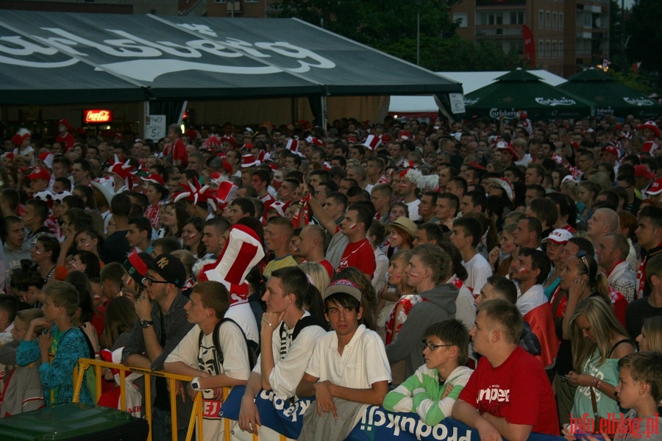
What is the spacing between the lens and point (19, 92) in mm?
19594

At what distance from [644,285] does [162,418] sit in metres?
4.06

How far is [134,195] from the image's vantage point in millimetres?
10984

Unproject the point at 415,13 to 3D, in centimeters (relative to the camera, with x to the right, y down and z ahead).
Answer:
(620, -1524, 6328)

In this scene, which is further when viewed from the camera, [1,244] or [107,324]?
[1,244]

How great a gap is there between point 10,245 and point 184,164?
781cm

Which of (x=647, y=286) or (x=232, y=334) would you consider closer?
(x=232, y=334)

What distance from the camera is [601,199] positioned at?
30.7ft

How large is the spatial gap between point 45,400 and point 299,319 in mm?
2418

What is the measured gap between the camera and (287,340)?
528cm

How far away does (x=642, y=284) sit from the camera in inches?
285

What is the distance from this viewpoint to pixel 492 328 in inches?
176

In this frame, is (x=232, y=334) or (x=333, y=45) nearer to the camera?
(x=232, y=334)

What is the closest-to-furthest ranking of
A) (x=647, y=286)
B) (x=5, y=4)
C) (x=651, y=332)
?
(x=651, y=332), (x=647, y=286), (x=5, y=4)

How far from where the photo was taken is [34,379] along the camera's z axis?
21.5 ft

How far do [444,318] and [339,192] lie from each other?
4286 millimetres

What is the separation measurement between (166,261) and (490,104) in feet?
67.2

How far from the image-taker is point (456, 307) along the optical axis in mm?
6078

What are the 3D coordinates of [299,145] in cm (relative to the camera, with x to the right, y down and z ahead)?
(-72, -169, 1925)

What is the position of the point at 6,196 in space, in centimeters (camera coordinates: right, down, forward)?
(-409, -30, 1083)

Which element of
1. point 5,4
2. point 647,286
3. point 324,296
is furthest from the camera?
point 5,4

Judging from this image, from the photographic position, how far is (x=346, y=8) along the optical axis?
57.1 metres

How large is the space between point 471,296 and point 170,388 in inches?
89.4
